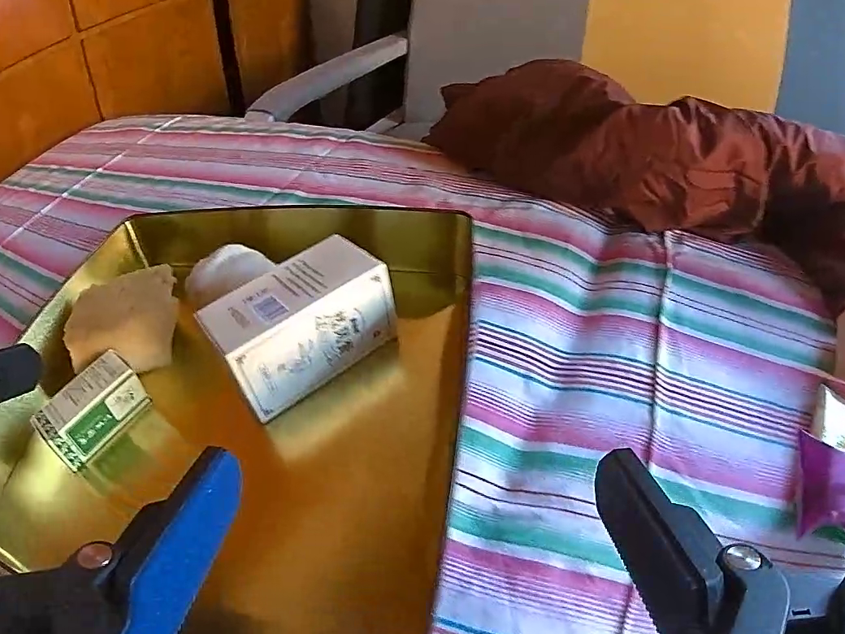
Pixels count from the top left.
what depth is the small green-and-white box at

239 millimeters

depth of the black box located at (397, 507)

not found

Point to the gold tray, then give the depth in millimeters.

(322, 516), 222 millimeters

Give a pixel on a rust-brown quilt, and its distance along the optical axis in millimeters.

(704, 158), 322 millimeters

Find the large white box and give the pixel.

(297, 329)

